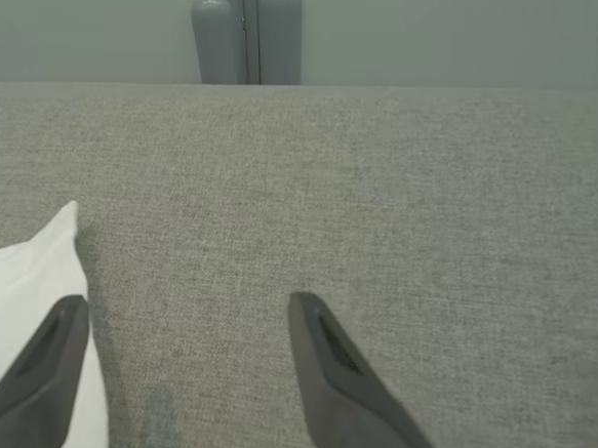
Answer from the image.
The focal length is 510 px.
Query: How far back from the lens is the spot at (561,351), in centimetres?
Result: 15.7
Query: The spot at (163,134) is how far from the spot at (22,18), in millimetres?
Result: 366
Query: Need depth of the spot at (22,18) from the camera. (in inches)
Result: 18.0
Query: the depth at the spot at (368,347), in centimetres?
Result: 15.2
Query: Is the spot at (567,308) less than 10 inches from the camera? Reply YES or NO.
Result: YES.
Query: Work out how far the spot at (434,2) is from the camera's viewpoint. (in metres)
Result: 0.455
